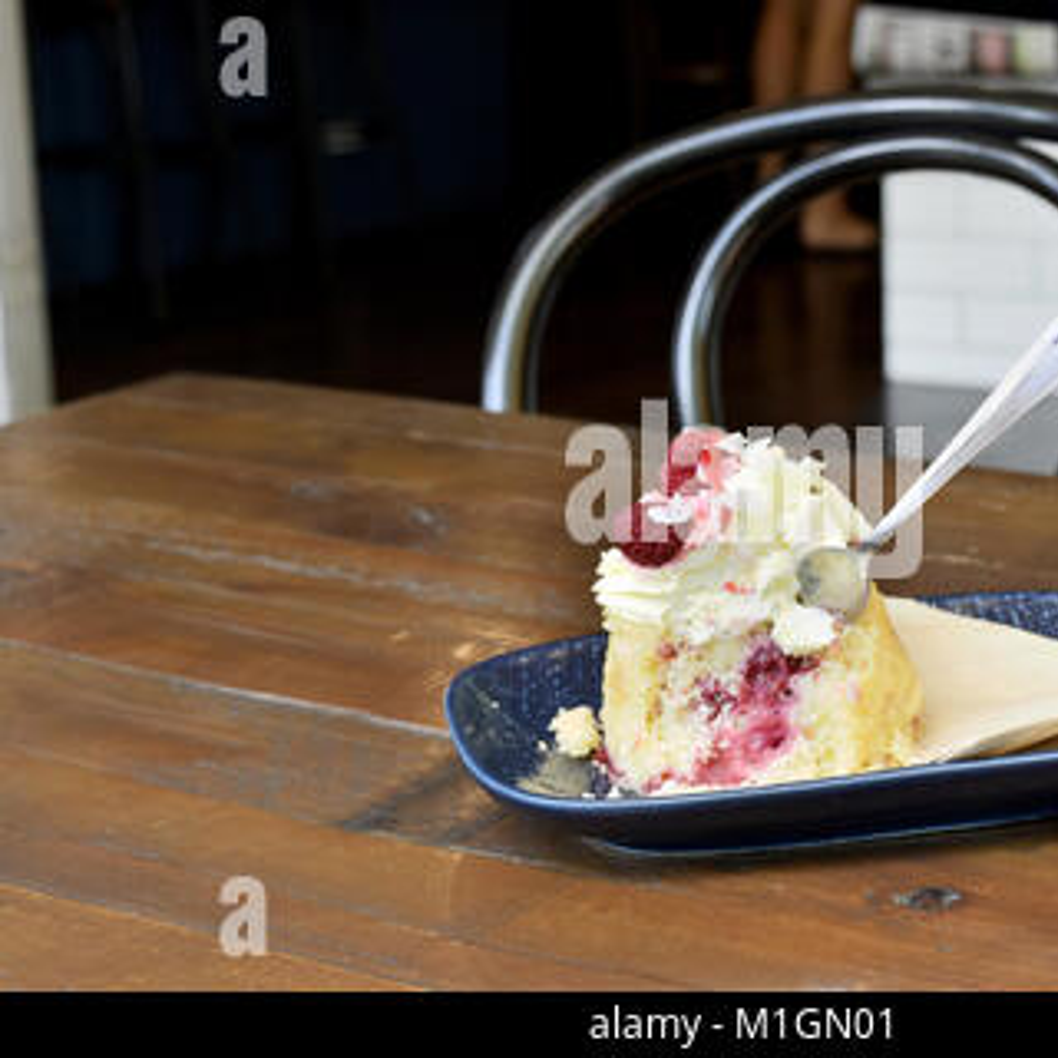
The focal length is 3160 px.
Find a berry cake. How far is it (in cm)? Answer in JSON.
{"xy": [742, 633], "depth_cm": 92.9}
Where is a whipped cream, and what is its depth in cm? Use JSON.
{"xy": [735, 550], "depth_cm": 91.9}
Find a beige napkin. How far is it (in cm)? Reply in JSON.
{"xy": [1033, 686], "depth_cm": 98.0}
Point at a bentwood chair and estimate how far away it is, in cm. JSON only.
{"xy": [927, 143], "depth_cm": 151.3}
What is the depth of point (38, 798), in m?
0.972
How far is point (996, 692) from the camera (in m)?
0.979
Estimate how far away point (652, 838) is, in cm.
91.1
